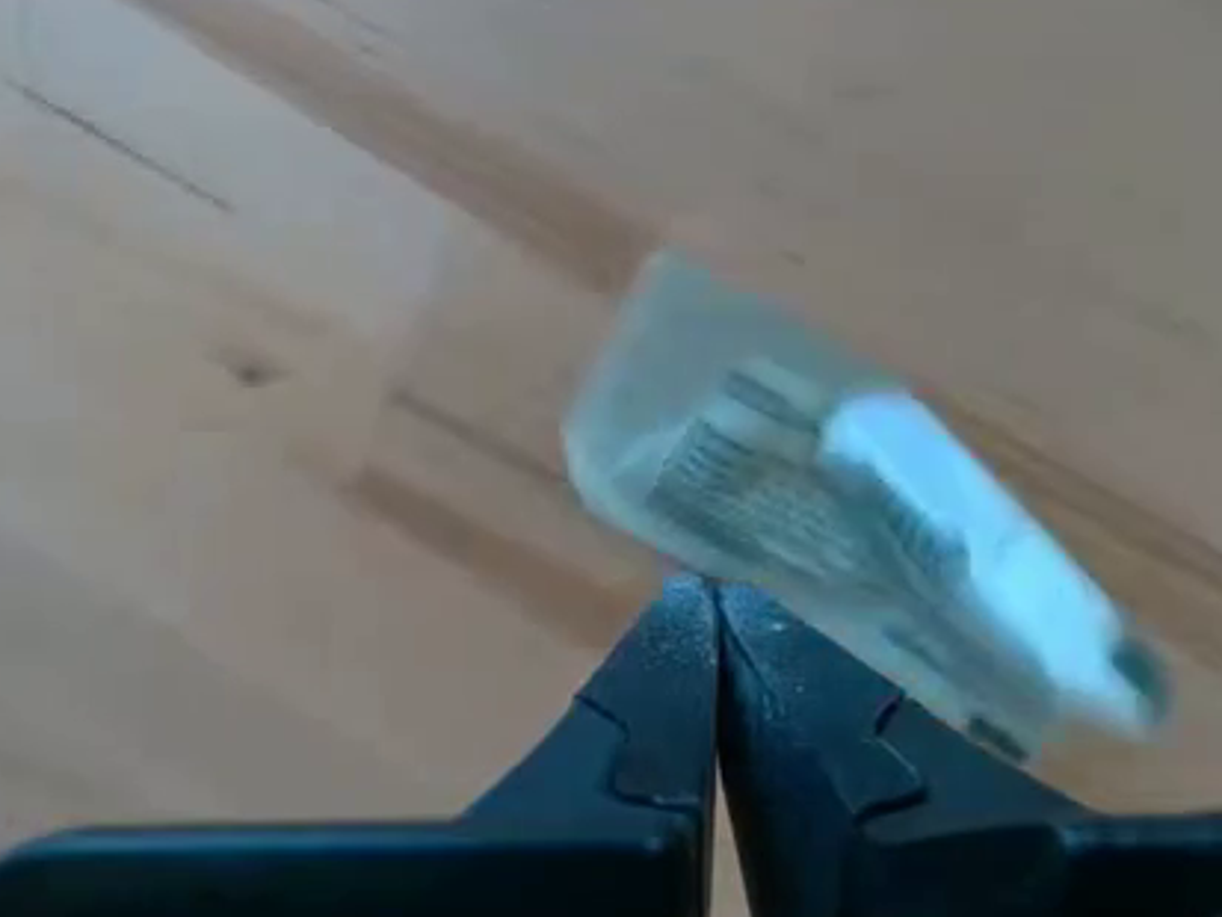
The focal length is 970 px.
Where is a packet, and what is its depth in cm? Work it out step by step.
Position in the image: (856, 519)
Edges: (599, 358), (1167, 696)
Apparent size = √((1167 - 599)² + (696 - 358)²) = 661 px
Real size ≈ 7.5 cm
Depth = focal length · real size / apparent size = 970 · 7.5 / 661 = 11.0 cm
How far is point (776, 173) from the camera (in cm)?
9.6
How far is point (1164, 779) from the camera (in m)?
0.114
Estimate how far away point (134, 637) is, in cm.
16.6
